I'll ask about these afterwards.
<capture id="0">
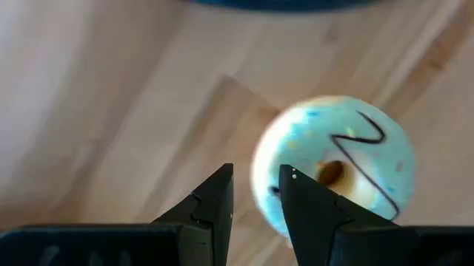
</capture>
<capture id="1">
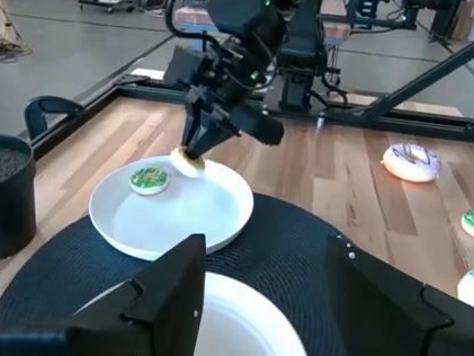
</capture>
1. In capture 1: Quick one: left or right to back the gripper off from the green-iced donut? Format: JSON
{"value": "right"}
